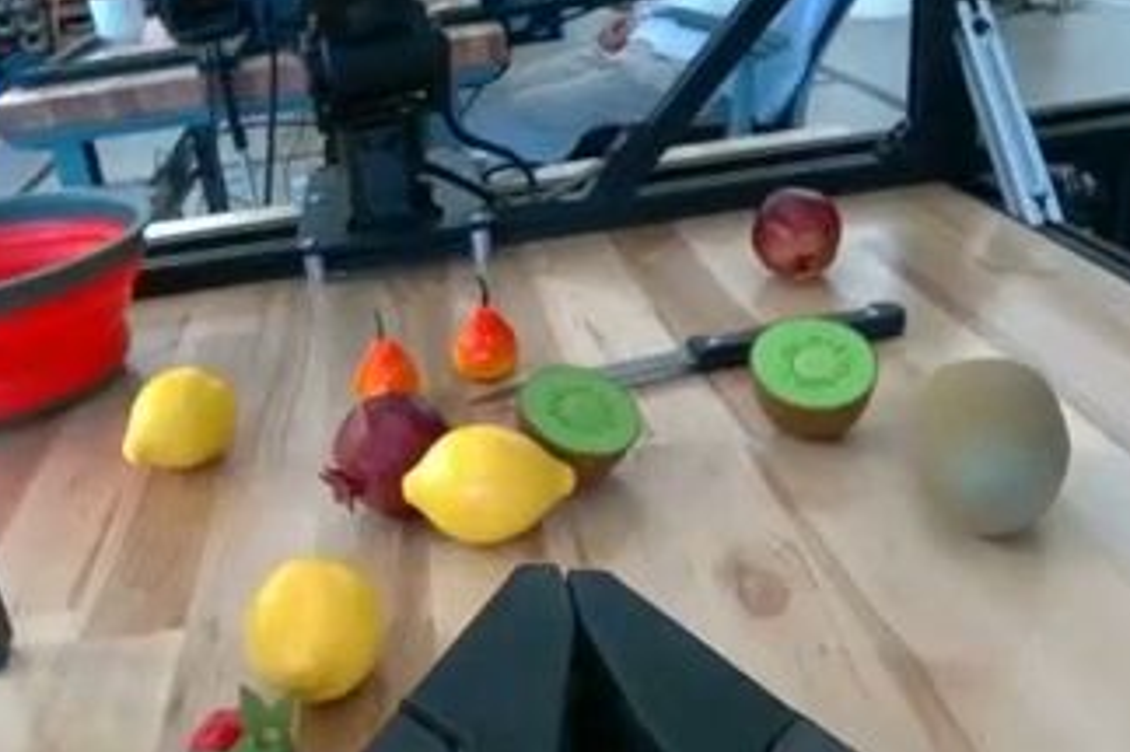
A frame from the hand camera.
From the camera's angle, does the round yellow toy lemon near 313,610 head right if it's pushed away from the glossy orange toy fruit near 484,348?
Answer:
no
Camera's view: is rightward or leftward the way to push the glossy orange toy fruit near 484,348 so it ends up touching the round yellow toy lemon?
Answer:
leftward
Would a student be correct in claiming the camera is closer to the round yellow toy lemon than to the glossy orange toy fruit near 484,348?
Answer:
yes
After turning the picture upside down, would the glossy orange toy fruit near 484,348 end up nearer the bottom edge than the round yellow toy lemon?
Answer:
yes
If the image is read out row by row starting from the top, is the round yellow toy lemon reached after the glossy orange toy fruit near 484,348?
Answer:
yes
